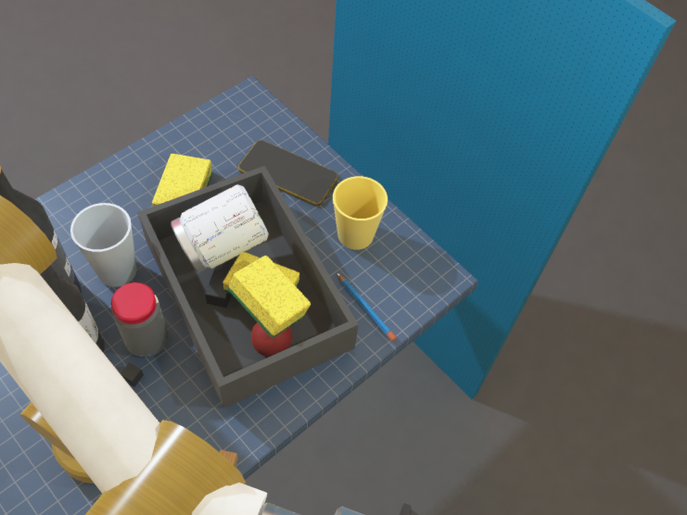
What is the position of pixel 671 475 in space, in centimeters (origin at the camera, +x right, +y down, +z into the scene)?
(79.2, 52.7, 183.8)

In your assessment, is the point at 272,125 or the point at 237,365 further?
the point at 272,125

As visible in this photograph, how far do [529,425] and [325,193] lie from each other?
3.202 ft

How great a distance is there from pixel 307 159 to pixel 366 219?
217 millimetres

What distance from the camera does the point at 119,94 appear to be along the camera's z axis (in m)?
2.391

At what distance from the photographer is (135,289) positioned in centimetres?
99.1

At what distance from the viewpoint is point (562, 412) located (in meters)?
1.909

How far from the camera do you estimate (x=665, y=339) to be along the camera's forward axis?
203.5 centimetres

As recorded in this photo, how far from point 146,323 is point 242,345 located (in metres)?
0.149

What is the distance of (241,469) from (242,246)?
0.297 metres

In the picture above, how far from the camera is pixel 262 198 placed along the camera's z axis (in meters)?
1.206

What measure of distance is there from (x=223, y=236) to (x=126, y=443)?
0.500 meters

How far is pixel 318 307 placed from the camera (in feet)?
3.657

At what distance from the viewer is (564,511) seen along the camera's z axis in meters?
1.778

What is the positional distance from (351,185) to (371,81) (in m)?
0.396

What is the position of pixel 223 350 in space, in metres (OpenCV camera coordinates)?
(-0.167, 0.130, 1.071)

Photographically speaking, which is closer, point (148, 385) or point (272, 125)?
point (148, 385)

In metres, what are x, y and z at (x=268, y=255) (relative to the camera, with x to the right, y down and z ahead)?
(-0.114, -0.004, 1.158)

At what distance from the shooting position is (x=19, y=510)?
94.5cm

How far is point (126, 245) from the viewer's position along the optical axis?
1044mm
